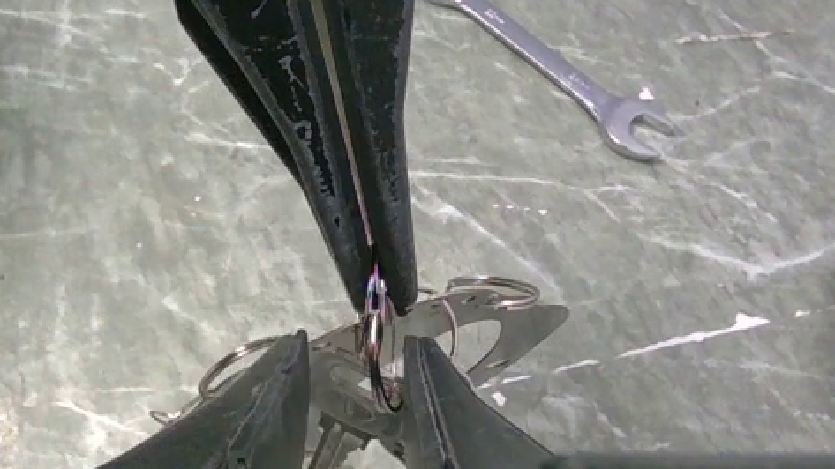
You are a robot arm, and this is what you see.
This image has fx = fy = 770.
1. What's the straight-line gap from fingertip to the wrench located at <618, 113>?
0.423 metres
